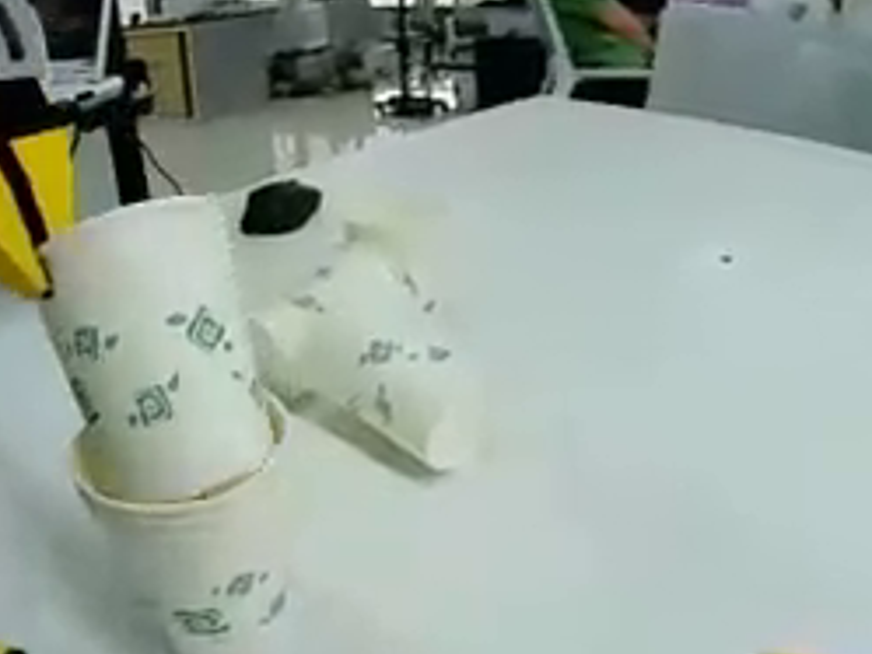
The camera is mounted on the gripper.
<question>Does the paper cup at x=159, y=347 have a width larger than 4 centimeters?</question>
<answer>yes</answer>
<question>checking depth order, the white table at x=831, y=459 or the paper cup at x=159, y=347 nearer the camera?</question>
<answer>Going with the paper cup.</answer>
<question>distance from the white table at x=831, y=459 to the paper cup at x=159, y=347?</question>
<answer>Approximately 333 millimeters.</answer>
